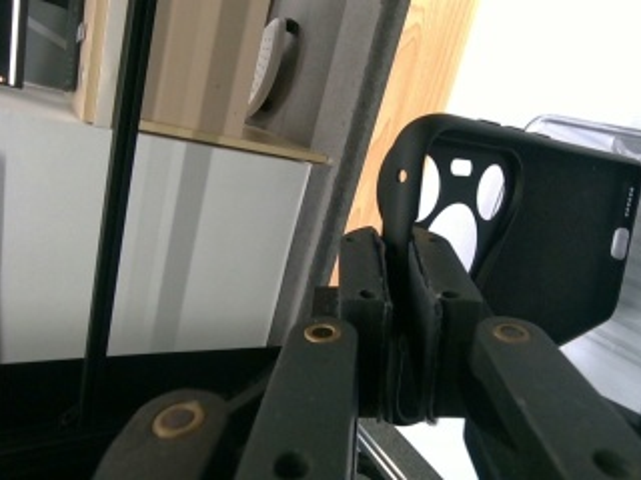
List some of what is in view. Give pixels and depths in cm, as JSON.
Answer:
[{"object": "black rubber phone case", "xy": [531, 235], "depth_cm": 14.6}]

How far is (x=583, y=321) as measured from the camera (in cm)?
17.1

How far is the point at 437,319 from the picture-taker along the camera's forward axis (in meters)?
0.08

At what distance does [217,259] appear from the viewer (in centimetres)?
140.0

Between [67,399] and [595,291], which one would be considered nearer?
[595,291]

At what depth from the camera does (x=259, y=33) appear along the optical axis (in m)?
1.25

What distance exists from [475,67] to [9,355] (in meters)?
1.36

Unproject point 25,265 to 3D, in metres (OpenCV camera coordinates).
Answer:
(-0.738, 0.063, 1.126)

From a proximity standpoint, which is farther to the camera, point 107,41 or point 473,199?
point 107,41

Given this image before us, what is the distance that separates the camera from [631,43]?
8.27 inches

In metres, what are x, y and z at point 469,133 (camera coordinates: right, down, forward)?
(0.038, -0.027, 0.108)

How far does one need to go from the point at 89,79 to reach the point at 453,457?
3.782 ft

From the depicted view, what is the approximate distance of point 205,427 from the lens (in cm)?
5.7

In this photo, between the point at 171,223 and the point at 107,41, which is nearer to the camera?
the point at 107,41

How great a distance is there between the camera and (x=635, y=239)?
0.20 meters

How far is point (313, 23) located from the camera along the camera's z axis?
1643 millimetres

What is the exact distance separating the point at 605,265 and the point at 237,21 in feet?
4.10

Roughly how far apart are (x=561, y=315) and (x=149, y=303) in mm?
1336
